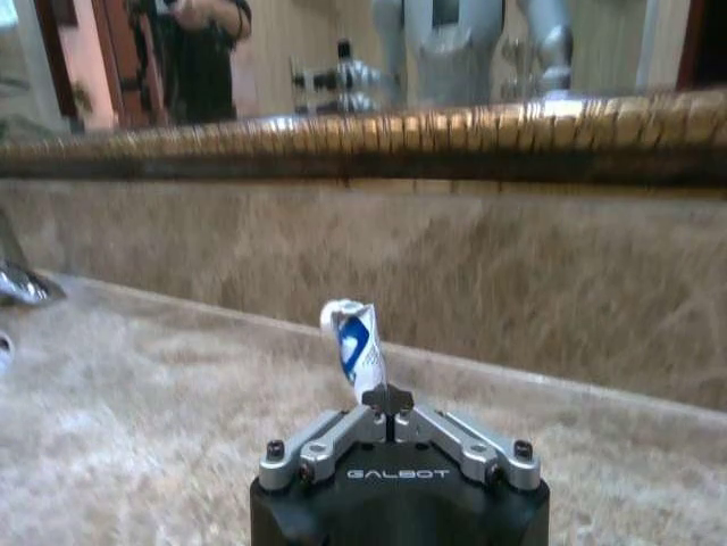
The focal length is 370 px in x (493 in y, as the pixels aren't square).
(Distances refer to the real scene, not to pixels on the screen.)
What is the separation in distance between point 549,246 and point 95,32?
2737 mm

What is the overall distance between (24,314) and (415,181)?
1.924 feet

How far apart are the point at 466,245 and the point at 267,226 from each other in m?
0.23

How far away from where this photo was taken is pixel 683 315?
10.83 inches

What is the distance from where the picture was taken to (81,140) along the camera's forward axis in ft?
1.69

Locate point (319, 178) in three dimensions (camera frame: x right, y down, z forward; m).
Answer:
(-0.049, -0.081, 0.386)

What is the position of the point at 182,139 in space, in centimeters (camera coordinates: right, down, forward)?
(-21.6, -12.5, 43.2)

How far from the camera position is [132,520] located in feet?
0.81

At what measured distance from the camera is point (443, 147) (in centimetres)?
31.0

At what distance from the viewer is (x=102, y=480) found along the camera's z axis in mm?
276

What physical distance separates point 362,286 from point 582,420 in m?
0.22

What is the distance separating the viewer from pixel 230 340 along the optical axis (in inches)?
16.99

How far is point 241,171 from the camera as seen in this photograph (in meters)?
0.42

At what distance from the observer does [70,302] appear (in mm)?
559

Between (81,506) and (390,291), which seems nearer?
(81,506)

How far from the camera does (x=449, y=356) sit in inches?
14.47

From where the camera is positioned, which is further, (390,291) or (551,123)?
(390,291)

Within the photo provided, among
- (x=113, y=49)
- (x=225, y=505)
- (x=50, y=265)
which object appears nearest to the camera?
(x=225, y=505)

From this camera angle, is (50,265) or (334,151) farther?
(50,265)

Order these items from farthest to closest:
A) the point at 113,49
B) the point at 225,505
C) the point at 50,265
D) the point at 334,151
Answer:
the point at 113,49 > the point at 50,265 > the point at 334,151 > the point at 225,505

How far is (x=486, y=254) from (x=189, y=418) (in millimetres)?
286

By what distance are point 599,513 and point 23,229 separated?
0.90 m

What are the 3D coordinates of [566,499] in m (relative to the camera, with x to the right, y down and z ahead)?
(0.128, 0.105, 0.235)
